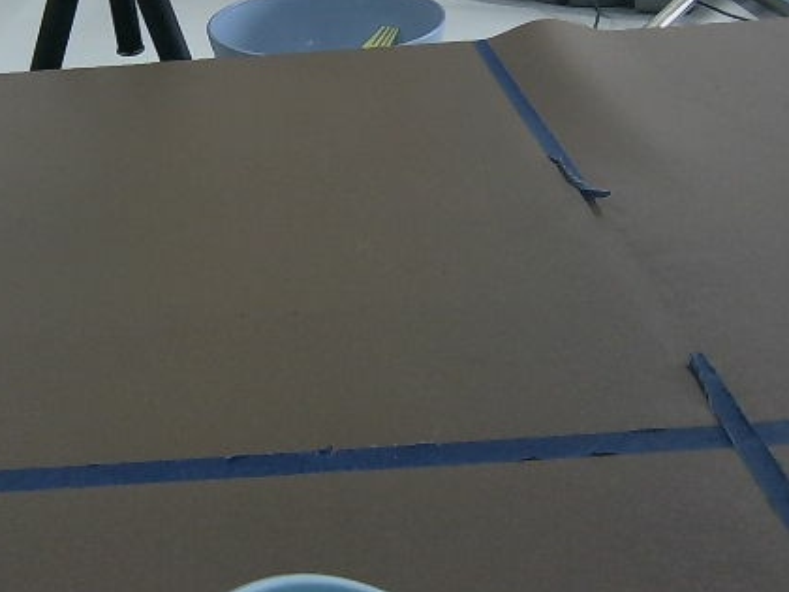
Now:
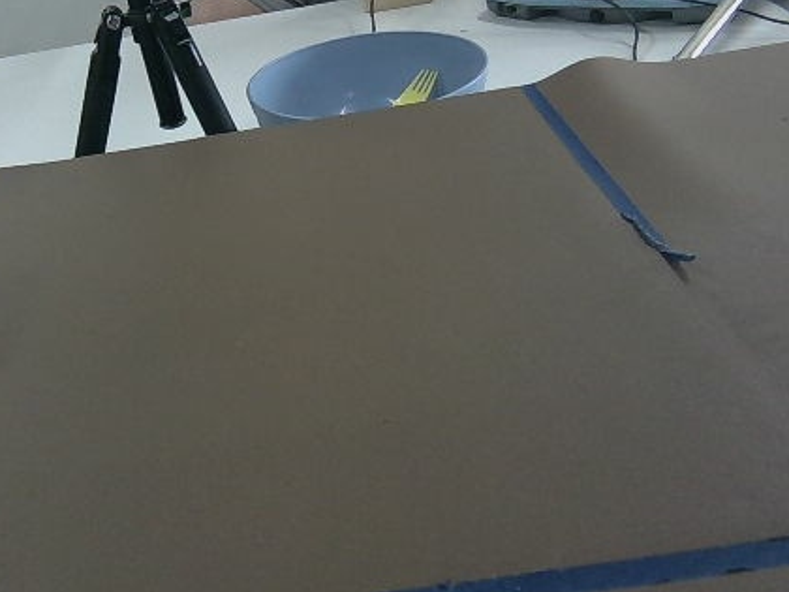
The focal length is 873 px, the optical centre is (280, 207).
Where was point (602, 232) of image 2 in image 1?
[526, 168]
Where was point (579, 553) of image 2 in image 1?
[457, 432]
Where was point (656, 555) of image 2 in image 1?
[528, 438]
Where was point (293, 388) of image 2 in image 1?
[210, 280]
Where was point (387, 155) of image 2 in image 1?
[334, 89]
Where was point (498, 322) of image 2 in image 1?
[415, 237]
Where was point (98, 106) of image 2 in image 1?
[56, 24]
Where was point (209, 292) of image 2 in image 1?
[141, 194]
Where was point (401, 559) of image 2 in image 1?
[288, 427]
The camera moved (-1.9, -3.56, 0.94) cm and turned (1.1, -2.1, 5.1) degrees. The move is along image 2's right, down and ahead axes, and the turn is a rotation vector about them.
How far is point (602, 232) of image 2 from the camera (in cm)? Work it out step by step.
Same point in image 1: (526, 168)
Lens distortion: small
Corrected for the turn = (526, 168) rotated by (-1.1, 2.1, -5.1) degrees = (557, 161)
Parallax in y = 161 - 232 = -71 px
Pixels from centre = 161 - 207 = -46 px
Depth = (focal length * move down - pixels from centre * move ahead) / parallax = (873 * (-3.56) - (-46) * 0.94) / (-71) = (-3107.88 - (-43.24)) / (-71) = -3064.64 / (-71) = 43.2 cm
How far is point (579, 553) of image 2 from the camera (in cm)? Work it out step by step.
Same point in image 1: (457, 432)
Lens distortion: small
Corrected for the turn = (457, 432) rotated by (-1.1, 2.1, -5.1) degrees = (512, 434)
Parallax in y = 434 - 553 = -119 px
Pixels from centre = 434 - 207 = 227 px
Depth = (focal length * move down - pixels from centre * move ahead) / parallax = (873 * (-3.56) - 227 * 0.94) / (-119) = (-3107.88 - 213.38) / (-119) = -3321.26 / (-119) = 27.9 cm
